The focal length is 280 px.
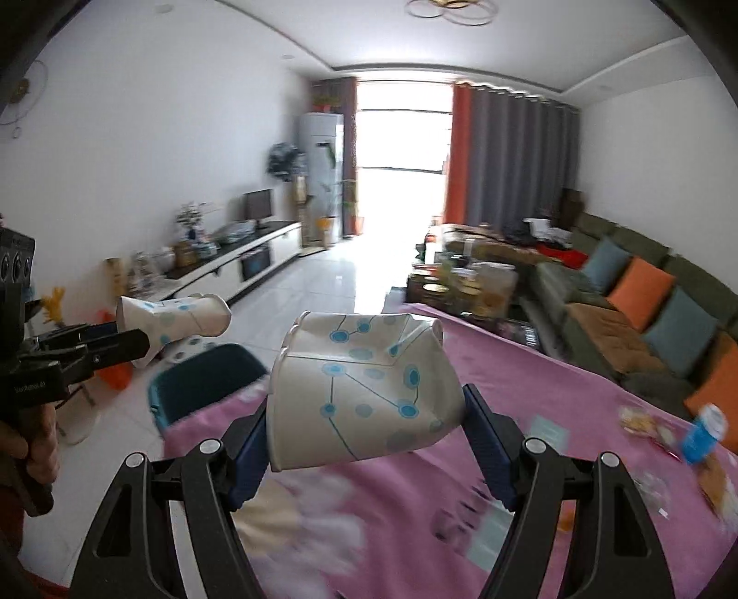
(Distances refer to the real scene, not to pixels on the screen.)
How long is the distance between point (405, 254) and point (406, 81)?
242.2cm

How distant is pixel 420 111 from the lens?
3.010m

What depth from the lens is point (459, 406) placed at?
3.66 inches

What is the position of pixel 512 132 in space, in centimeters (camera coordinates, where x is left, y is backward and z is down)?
(-174.8, -264.0, -233.3)

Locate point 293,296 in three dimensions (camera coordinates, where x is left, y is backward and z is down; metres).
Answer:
(0.617, -2.187, -0.185)

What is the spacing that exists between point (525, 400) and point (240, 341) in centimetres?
163.5

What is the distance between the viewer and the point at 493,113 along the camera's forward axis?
101.62 inches

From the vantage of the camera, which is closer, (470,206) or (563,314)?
(563,314)

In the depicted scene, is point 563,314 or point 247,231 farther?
point 247,231

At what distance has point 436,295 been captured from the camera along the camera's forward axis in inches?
42.91

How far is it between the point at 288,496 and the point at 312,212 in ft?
11.216

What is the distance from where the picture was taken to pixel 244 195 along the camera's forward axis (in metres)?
2.352

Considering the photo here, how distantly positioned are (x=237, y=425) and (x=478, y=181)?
3.756 metres

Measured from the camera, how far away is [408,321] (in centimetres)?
11.8

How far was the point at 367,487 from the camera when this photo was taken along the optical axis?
0.213 m

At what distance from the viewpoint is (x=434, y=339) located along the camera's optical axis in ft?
0.360

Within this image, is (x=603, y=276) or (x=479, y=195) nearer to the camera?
(x=603, y=276)

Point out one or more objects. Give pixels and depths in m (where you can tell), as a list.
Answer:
- blue cup [703,433]
- pink-clothed counter [530,396]: 0.313 m
- crumpled paper cup [364,392]: 0.099 m
